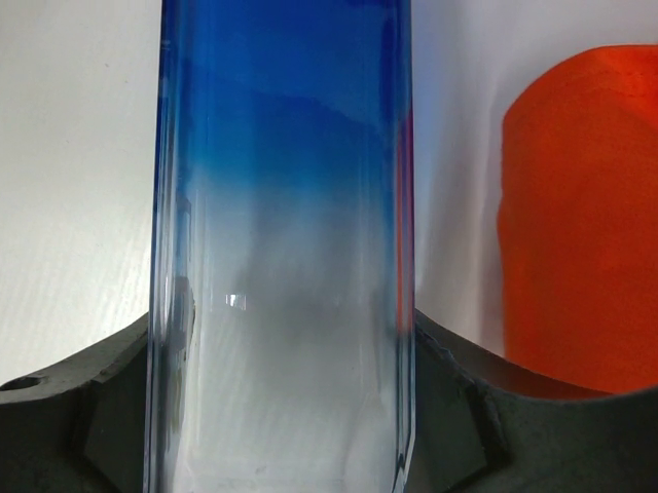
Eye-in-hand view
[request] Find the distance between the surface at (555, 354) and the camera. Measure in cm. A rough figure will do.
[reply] I'd say 14 cm.
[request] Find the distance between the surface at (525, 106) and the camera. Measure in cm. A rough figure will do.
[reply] I'd say 15 cm.
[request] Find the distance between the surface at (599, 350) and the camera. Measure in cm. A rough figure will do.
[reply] I'd say 13 cm.
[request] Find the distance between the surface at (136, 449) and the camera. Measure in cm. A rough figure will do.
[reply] I'd say 9 cm.
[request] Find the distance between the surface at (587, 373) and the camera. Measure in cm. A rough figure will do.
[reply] I'd say 13 cm.
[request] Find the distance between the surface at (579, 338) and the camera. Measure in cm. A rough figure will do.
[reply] I'd say 14 cm.
